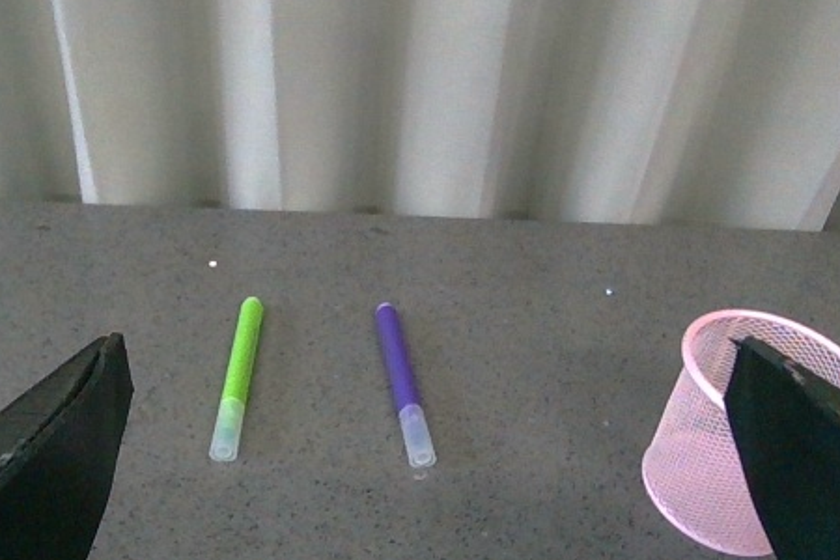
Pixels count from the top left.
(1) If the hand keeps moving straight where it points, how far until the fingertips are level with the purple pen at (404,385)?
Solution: 27.6 cm
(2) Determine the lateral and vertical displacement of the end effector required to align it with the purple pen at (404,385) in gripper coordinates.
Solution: 2.4 cm right and 26.2 cm down
